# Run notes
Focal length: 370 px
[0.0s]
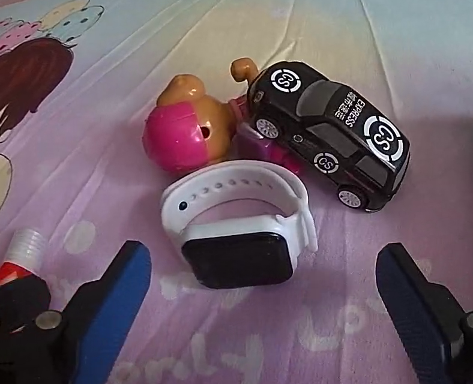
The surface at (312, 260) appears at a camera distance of 14.0 centimeters.
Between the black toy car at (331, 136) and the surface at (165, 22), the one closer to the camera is the black toy car at (331, 136).
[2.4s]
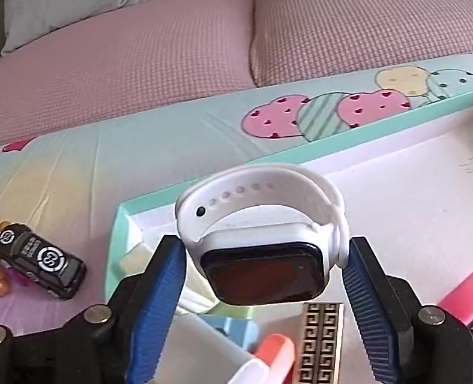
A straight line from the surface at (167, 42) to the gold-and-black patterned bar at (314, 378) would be 50.3 centimeters long.
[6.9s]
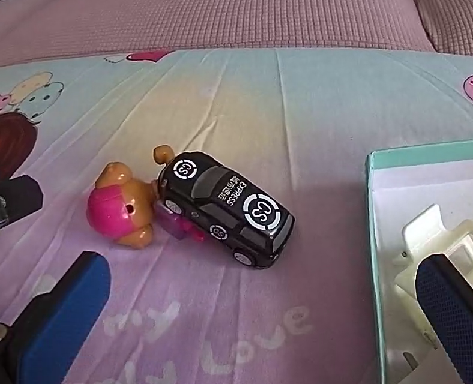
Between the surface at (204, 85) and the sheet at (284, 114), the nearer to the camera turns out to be the sheet at (284, 114).
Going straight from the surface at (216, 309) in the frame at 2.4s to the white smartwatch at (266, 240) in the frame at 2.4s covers 10.1 centimeters.
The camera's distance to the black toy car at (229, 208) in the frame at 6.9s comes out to 17.2 centimeters.
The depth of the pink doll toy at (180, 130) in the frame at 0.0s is 14.6 centimeters.
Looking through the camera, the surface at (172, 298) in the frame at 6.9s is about 18.6 centimeters away.
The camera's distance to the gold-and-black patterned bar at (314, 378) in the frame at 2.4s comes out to 15.2 centimeters.
